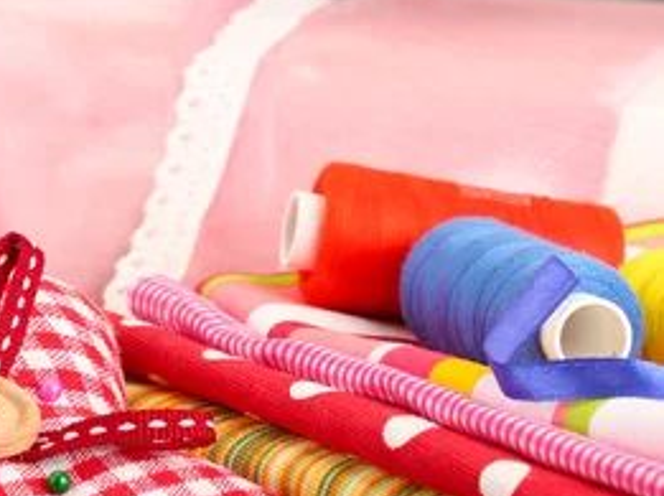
Along whichever side is longest, how long is the red thread spool located at 398,220? 2.9 inches
How far is the red thread spool located at 398,220 away from the blue thread spool located at 494,283? 2.5 inches
How far does the camera sit from the red thread spool located at 398,220? 32.6 inches
